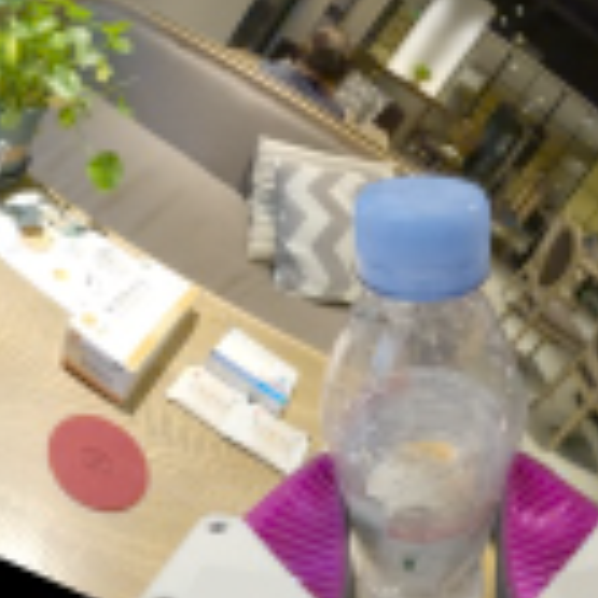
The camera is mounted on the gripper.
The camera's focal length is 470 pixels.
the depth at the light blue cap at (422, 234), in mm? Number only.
81
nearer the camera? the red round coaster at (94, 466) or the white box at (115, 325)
red round coaster
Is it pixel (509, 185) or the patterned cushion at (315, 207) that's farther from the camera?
pixel (509, 185)
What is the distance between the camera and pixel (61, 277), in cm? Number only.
48.1
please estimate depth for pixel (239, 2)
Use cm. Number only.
286.9
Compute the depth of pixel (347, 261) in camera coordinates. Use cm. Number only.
119.6
